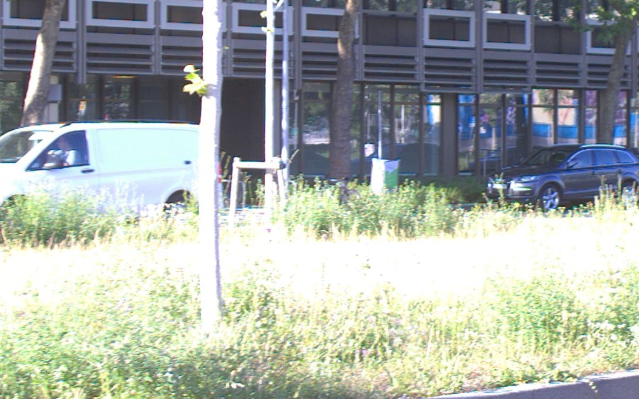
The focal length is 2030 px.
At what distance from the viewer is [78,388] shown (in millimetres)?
9342

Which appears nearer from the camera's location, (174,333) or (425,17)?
(174,333)

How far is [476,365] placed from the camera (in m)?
10.3

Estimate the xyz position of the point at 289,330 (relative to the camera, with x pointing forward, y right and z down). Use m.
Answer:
(11.00, -0.16, 0.70)

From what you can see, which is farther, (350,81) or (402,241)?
(350,81)

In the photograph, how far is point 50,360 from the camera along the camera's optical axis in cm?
942

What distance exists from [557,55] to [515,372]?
54.5 metres

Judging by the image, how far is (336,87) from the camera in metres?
60.8

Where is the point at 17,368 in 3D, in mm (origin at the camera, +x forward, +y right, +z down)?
(9444, -1406, 779)

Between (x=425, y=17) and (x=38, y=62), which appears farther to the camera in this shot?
(x=425, y=17)

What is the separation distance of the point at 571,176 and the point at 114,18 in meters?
12.6

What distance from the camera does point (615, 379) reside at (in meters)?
10.8

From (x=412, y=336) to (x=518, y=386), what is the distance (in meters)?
1.21

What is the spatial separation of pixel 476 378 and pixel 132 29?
45.1 metres

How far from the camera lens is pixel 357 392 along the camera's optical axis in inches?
390

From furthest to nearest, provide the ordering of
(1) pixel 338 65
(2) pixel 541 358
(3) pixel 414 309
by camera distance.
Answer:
(1) pixel 338 65, (3) pixel 414 309, (2) pixel 541 358

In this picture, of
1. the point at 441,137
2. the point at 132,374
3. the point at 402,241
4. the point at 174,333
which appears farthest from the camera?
the point at 441,137

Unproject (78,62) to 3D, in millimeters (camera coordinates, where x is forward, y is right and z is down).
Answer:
(53635, -6381, -3602)

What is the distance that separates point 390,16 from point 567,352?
5015 cm

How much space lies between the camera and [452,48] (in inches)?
2419

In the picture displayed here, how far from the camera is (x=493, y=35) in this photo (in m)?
62.5

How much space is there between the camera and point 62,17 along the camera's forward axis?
52.1 m

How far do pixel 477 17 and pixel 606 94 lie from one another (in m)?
7.27
